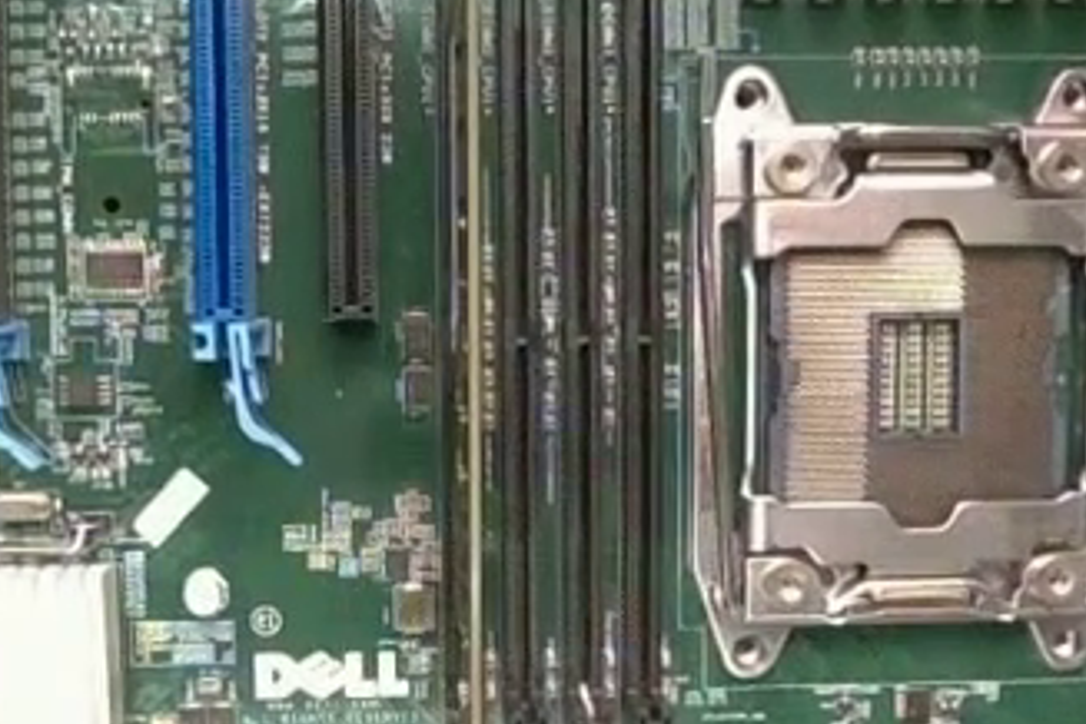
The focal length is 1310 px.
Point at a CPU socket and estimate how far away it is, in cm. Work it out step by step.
Position in the image: (911, 320)
Edge pixels: (910, 126), (914, 621)
Span in the image = sqrt((914 - 910)^2 + (621 - 126)^2) = 495 px
Real span ≈ 8.4 cm
Distance from the camera = focal length * real span / span in the image = 1310 * 8.4 / 495 = 22.2 cm
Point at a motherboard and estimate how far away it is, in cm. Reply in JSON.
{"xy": [506, 214], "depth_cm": 22.0}
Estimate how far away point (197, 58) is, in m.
0.211
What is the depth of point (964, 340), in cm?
22.1
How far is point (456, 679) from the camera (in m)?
0.224
